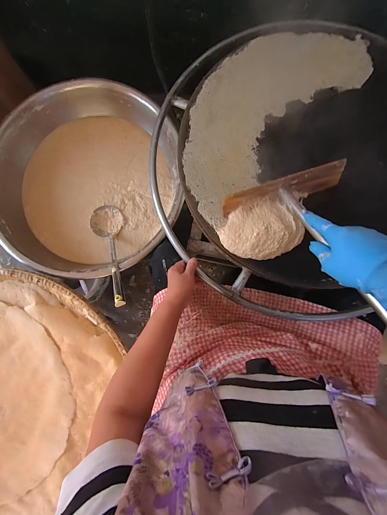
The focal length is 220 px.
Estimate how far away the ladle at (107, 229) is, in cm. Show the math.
Edge pixels: (112, 206), (115, 307)
True span ~ 30.0 cm
Apparent span = sqrt((115 - 112)**2 + (307 - 206)**2) = 101 px
Depth = focal length * true span / apparent span = 220 * 30.0 / 101 = 65.3 cm
